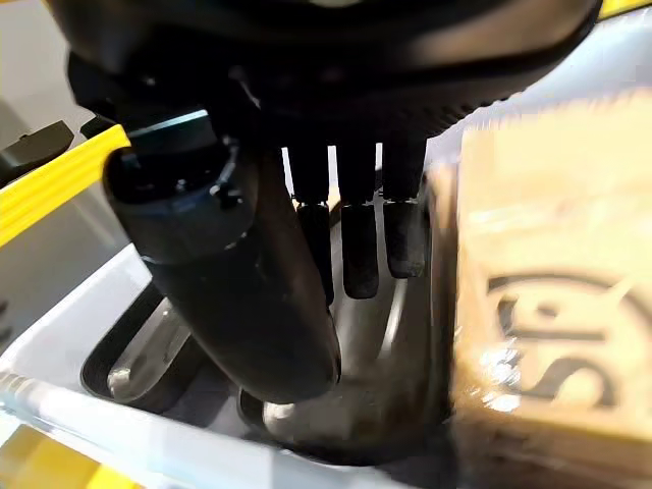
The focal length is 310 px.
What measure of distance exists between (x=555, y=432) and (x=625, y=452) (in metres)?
0.020

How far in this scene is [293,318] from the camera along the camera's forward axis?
70 mm

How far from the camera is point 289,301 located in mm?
67

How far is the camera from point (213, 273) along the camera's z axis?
0.191 feet

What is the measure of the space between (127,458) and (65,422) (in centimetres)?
5.8

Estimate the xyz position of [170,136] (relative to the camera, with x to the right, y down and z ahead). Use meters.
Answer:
(-0.027, -0.021, 0.053)

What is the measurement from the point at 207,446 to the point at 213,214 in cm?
10.0

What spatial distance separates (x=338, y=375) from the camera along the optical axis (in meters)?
0.093

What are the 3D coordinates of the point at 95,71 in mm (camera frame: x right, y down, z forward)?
(-38, -30, 49)

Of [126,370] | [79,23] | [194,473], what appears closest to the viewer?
[79,23]

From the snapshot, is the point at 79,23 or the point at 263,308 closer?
the point at 79,23

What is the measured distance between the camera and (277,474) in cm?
10.0

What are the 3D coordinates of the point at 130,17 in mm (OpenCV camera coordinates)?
(-27, -33, 42)

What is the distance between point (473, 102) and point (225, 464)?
0.130 metres

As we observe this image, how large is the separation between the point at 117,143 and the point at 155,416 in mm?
473

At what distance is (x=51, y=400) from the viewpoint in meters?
0.164

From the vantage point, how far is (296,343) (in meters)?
0.074

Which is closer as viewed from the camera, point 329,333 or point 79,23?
point 79,23

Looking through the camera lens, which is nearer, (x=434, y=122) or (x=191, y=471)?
(x=434, y=122)

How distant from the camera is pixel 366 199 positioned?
113 mm

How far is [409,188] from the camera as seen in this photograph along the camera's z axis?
0.111 meters

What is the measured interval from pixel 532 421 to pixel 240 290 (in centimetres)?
11.3

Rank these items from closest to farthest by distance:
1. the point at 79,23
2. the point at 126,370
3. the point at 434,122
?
the point at 79,23
the point at 434,122
the point at 126,370
